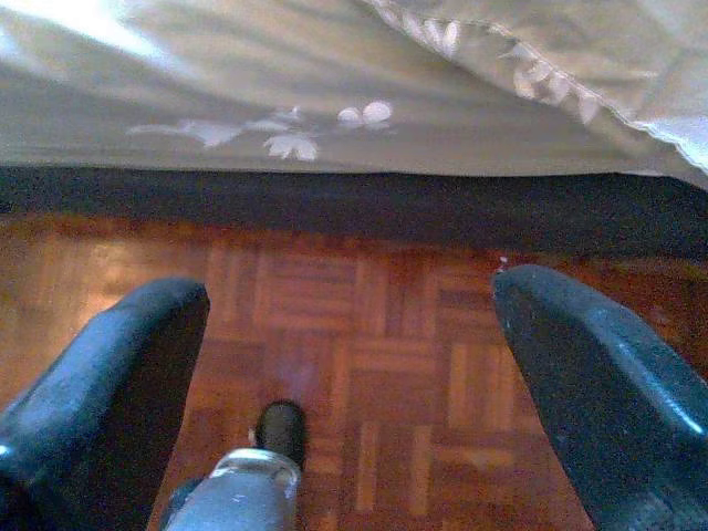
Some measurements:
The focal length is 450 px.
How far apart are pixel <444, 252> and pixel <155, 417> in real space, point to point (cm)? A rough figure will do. Roughly 64 cm.
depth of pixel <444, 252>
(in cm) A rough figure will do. The camera is 69 cm from pixel <444, 252>.
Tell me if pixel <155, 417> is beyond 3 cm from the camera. yep
